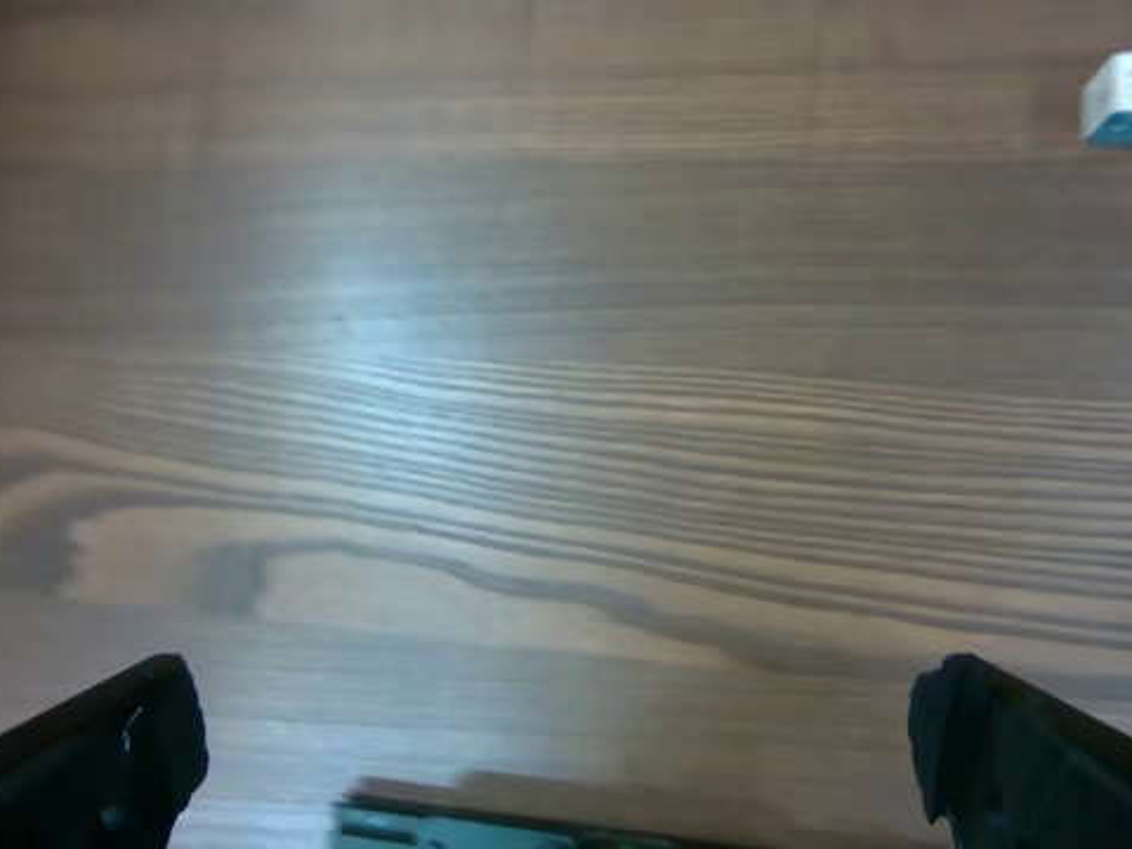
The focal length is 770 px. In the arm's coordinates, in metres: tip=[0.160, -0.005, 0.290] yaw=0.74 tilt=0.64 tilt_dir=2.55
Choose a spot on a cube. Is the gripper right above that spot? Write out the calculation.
Cube: pixel (1130, 95)
Spot straight below the gripper: (669, 586)
Gap right in the picture ≈ 0.222 m
Gap up in the picture ≈ 0.232 m
Picture right, in the arm's axes = (cos(yaw), sin(yaw)) = (cos(0.74), sin(0.74)) = (0.738, 0.674)
Picture up, in the arm's axes = (-sin(yaw), cos(yaw)) = (-0.674, 0.738)
Move = gap right × picture right + gap up × picture up = 0.222 × (0.738, 0.674) + 0.232 × (-0.674, 0.738) = (0.007, 0.321) m
Goal = tip + move = (0.160, -0.005) + (0.007, 0.321) = (0.167, 0.316) m
Length of the move = √(0.007² + 0.321²) = 0.321 m
Lined up (within 0.02 m)? 0.321 ≥ 0.02, so no
